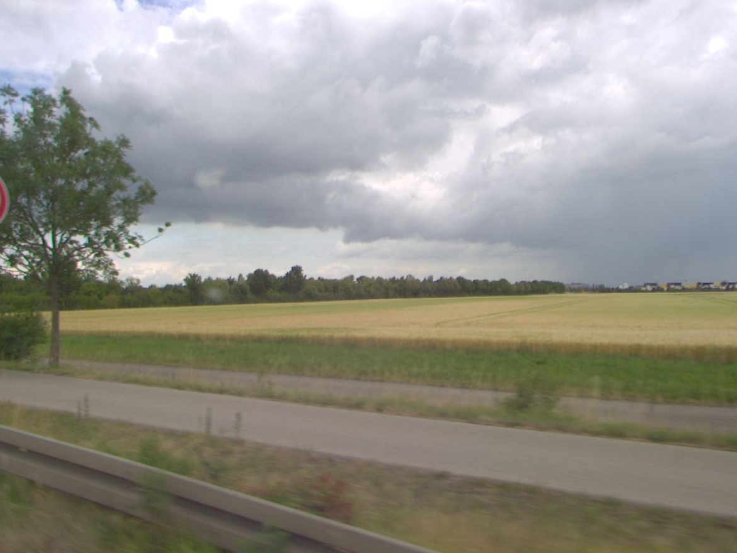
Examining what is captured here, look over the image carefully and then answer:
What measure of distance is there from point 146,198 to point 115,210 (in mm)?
1026

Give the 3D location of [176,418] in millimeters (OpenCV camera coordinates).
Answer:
(-2665, 1896, 8441)

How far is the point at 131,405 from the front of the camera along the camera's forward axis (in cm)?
937

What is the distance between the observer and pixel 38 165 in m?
14.1

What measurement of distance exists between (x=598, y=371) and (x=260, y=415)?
10955mm

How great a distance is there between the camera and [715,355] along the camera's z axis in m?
18.3

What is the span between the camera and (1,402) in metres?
9.50

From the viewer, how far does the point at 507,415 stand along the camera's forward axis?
890 cm

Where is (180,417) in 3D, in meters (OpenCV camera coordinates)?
(-2.61, 1.90, 8.46)

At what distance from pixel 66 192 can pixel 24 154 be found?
3.70 m

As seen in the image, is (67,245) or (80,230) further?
(67,245)

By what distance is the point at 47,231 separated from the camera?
526 inches

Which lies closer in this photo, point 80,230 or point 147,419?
point 147,419

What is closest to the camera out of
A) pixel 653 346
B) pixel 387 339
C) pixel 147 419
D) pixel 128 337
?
pixel 147 419

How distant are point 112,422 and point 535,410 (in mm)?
5925

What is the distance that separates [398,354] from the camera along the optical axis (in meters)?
21.3

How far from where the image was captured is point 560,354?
20052 mm

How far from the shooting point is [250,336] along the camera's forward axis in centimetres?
2808

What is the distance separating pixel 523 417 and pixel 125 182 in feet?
35.1

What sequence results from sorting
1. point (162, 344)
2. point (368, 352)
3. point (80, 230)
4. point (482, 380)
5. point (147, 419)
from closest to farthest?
point (147, 419) < point (80, 230) < point (482, 380) < point (368, 352) < point (162, 344)

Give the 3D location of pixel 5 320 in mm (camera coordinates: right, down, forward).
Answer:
(-10239, 1211, 17193)

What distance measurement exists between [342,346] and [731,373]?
1298cm
